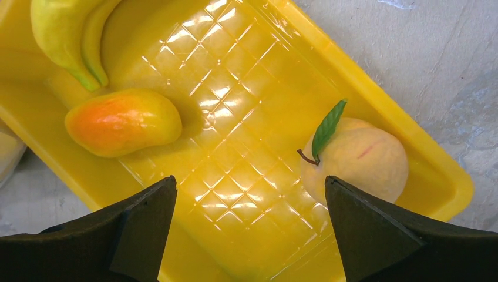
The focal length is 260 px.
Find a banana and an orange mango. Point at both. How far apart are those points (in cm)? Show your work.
Banana: at (99, 14), depth ~ 23.4 cm
Orange mango: at (127, 120), depth ~ 22.2 cm
Difference in the image plane ~ 10.5 cm
Depth difference = 23.4 - 22.2 = 1.2 cm
Distance = sqrt(difference in the image plane**2 + depth difference**2) = sqrt(10.5**2 + 1.2**2) = 10.6 cm
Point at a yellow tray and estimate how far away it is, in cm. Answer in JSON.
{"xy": [251, 70], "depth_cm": 24.2}
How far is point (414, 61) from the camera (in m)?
0.21
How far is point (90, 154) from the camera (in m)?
0.27
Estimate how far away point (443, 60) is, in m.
0.21
